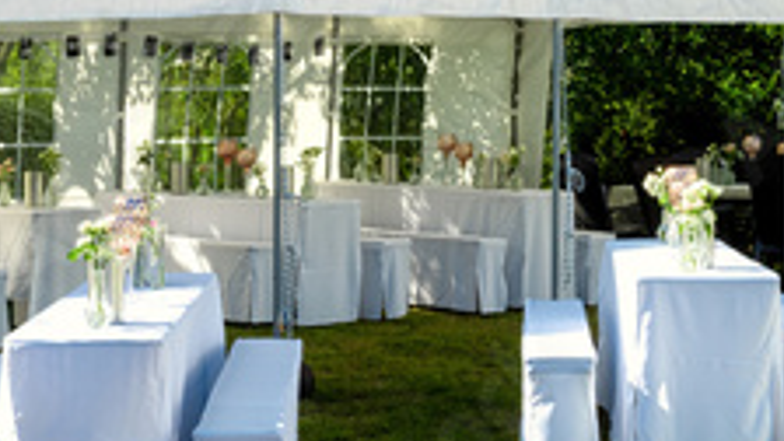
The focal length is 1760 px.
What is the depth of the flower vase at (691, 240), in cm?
660.2
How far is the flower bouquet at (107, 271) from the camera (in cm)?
546.9
